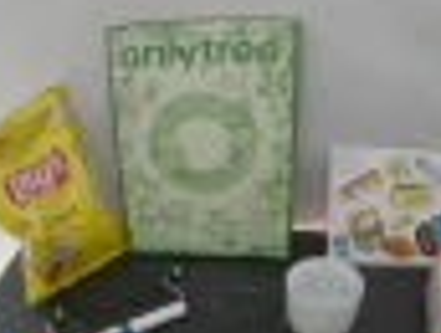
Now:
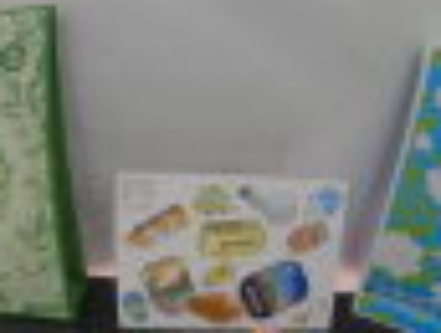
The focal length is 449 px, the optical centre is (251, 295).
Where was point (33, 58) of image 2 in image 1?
[285, 55]
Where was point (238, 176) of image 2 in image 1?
[414, 150]
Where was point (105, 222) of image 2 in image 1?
[317, 184]
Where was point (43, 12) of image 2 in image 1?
[292, 22]
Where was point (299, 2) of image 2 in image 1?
out of view
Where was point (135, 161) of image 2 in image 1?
[342, 138]
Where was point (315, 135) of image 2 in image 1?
out of view
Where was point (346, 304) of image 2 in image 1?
out of view
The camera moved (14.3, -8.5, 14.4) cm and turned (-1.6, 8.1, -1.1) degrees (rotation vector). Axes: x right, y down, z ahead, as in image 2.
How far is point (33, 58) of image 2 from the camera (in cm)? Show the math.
Match in image 1: (285, 55)
Lens distortion: too large to triangulate
Depth by eye ≈ 26.7 cm
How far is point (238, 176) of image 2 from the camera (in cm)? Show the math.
Match in image 1: (414, 150)
Lens distortion: too large to triangulate
Depth by eye ≈ 37.4 cm
